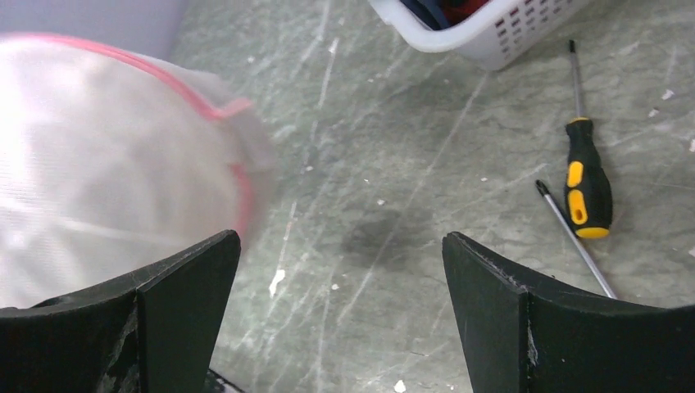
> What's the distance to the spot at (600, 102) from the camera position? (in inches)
10.1 inches
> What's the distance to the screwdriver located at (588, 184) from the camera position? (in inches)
8.9 inches
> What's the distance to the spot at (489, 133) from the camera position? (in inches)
11.8 inches
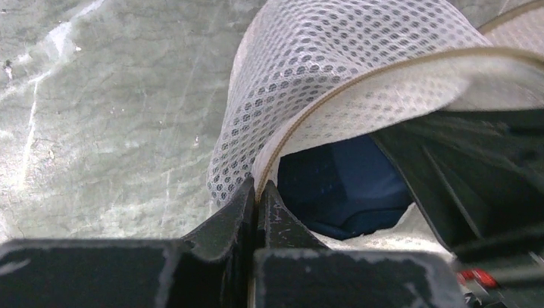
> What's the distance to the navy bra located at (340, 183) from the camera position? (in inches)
7.5 inches
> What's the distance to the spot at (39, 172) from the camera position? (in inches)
6.8 inches
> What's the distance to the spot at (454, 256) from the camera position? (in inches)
6.1 inches
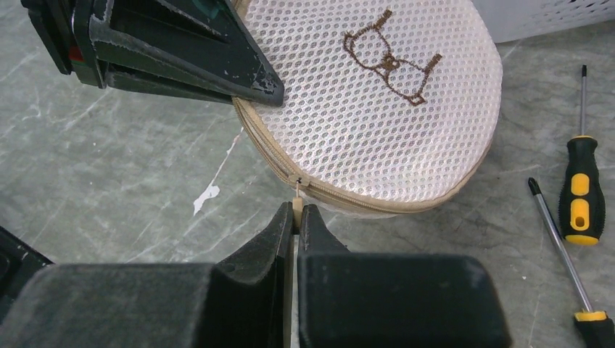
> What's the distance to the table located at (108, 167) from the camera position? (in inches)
12.8 inches
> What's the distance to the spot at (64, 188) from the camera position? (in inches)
12.8 inches
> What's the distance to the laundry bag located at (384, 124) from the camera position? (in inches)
6.4 inches
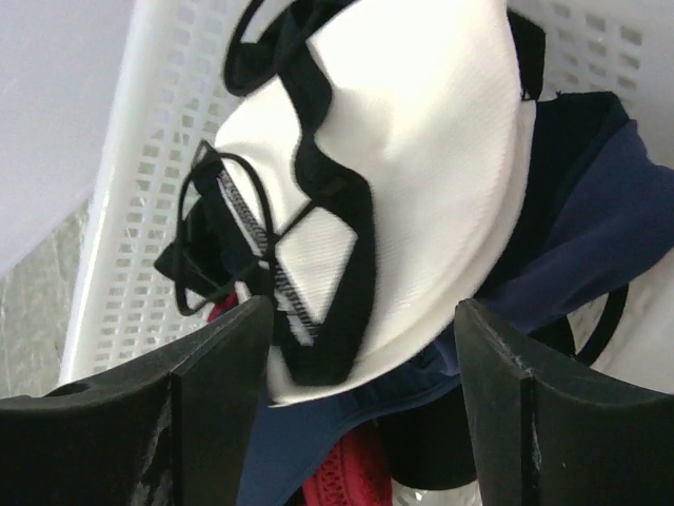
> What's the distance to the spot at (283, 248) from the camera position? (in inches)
7.0 inches
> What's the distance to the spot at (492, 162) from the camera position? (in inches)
5.1 inches
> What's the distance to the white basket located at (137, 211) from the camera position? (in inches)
10.7 inches
